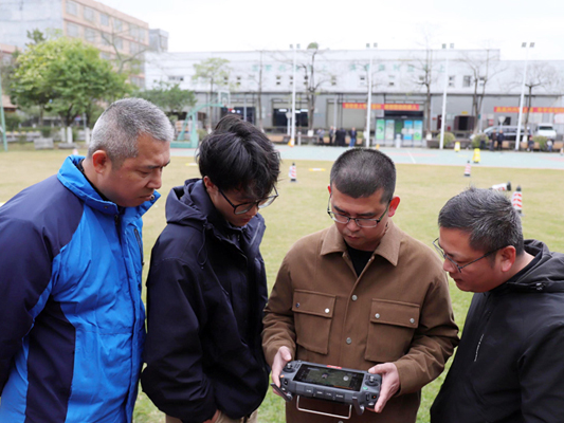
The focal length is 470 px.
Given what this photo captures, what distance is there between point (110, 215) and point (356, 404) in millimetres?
1333

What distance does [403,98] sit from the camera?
161 ft

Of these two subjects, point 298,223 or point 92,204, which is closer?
point 92,204

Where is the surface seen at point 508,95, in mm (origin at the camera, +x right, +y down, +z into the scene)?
(23236, -11888, 47325)

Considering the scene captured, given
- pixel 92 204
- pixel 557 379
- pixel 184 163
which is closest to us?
pixel 557 379

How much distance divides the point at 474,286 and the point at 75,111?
37.8 m

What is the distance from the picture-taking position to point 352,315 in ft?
7.49

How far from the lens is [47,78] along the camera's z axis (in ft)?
108

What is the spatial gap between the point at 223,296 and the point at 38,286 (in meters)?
0.75

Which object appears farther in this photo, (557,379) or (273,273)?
(273,273)

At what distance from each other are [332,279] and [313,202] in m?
10.4

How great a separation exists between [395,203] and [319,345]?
0.81m

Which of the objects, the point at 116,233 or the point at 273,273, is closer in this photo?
the point at 116,233

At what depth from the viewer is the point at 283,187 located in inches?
605

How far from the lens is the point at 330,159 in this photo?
2757 centimetres

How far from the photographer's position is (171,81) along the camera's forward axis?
179ft

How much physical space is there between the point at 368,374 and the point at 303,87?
50739mm

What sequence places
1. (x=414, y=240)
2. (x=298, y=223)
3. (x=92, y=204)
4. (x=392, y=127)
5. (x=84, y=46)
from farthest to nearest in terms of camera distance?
(x=392, y=127), (x=84, y=46), (x=298, y=223), (x=414, y=240), (x=92, y=204)

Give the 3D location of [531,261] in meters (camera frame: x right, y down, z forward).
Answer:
(1.08, 0.22, 1.98)

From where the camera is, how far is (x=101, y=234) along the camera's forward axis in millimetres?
2043

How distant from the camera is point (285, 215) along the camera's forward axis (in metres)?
11.0

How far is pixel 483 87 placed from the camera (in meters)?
46.6

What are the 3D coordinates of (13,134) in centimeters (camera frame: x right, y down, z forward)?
(-2357, -673, 4172)
